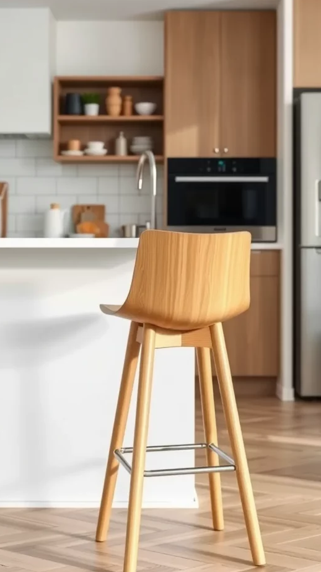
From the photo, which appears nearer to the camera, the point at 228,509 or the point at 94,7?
the point at 228,509

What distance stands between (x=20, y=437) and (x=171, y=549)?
700 millimetres

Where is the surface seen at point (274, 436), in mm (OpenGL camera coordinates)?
(549, -726, -4135)

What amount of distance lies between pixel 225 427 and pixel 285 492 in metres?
1.21

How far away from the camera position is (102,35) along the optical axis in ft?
19.7

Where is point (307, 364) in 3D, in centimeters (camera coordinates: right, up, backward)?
(89, -48, -523)

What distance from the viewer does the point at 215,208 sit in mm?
5676

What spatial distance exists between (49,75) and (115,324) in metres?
3.30

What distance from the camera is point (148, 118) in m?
5.81

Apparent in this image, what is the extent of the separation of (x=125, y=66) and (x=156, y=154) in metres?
0.64

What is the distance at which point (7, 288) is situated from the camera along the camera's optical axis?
2.87 meters

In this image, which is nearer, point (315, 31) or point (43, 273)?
point (43, 273)

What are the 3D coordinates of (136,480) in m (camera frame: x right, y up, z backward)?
(-0.06, -0.50, -2.18)

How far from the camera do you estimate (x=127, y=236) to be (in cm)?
582

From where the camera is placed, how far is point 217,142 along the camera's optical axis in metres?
5.72

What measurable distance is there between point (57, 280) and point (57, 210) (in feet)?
7.94

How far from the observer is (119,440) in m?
2.49

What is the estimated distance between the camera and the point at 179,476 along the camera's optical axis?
9.52ft

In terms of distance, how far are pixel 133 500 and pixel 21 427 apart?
2.55ft

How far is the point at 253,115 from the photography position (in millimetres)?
5727

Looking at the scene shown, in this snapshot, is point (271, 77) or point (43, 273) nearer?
point (43, 273)
